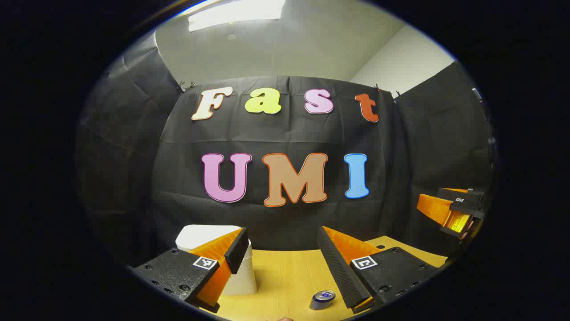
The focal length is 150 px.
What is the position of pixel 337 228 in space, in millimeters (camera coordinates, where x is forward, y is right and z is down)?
(654, 286, 416)

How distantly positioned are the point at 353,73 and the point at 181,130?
2.474 meters

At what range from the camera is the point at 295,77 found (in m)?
0.847

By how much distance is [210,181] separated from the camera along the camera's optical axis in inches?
26.40

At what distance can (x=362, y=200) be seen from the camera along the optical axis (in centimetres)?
65.5

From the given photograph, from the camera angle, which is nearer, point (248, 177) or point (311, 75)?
point (248, 177)

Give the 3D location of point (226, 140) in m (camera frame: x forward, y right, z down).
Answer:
(0.716, -0.321, -0.136)

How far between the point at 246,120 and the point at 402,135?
91.3 cm

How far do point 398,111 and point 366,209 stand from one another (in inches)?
27.57

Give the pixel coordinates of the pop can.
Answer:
(322,299)

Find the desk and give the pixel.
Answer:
(285, 276)

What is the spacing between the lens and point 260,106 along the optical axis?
2.562 feet

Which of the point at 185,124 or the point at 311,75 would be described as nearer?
the point at 185,124

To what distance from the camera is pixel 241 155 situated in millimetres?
685

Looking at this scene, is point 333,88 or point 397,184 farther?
point 333,88

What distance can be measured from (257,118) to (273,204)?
0.537m

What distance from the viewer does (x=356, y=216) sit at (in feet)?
2.112

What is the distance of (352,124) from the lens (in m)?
0.707

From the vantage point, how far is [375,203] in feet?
2.096

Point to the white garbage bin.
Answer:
(200, 238)
